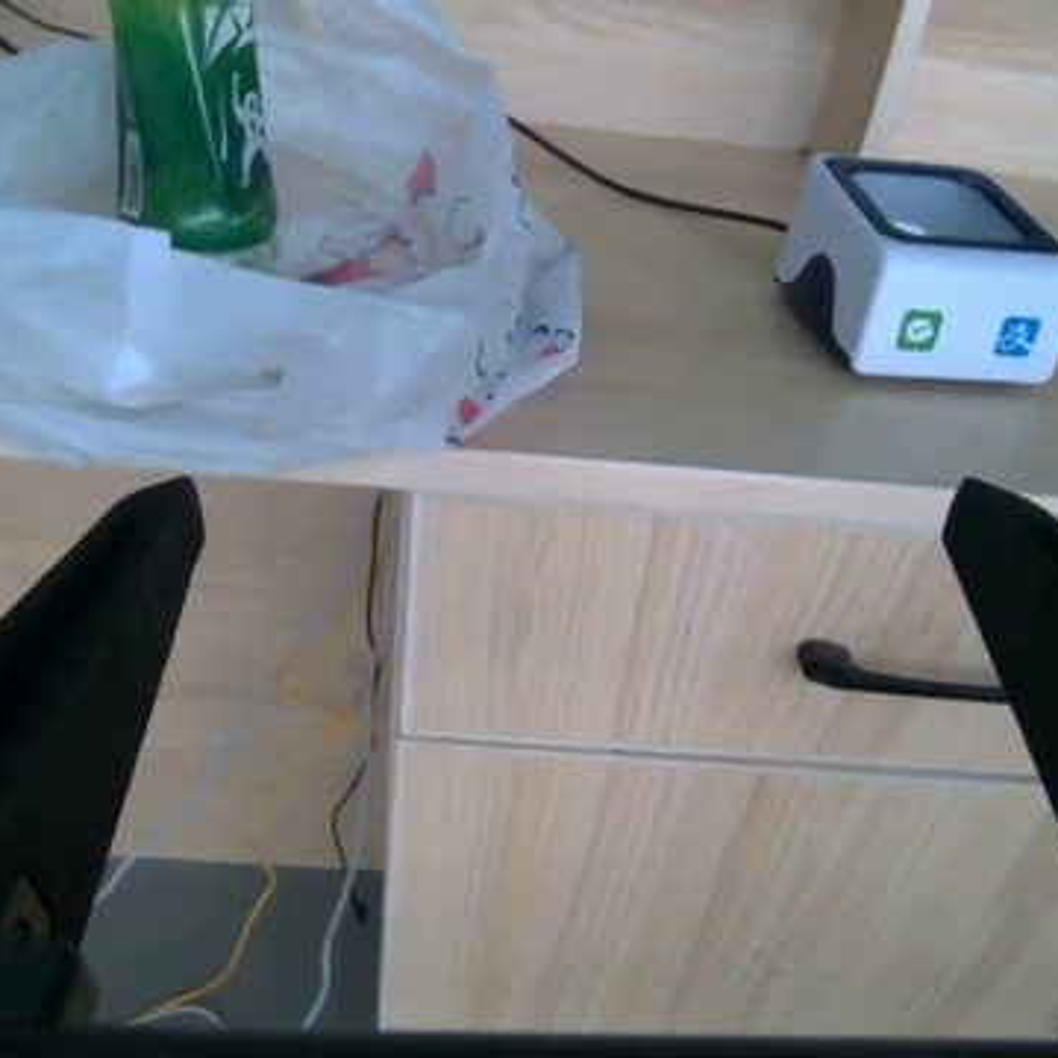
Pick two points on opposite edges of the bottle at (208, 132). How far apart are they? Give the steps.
Physical size ≈ 5.8 cm
Opposite edges: (121, 136), (265, 130)
Size in the image = sqrt((265 - 121)^2 + (136 - 130)^2) = 144 px
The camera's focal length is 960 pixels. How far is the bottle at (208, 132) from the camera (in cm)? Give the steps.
Distance from the camera = focal length * physical size / size in the image = 960 * 5.8 / 144 = 38.7 cm
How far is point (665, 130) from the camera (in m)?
0.683
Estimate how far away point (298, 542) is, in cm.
84.6
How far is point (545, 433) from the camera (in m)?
0.338
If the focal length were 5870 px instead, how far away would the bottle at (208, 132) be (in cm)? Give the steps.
Distance from the camera = focal length * physical size / size in the image = 5870 * 5.8 / 144 = 236.4 cm
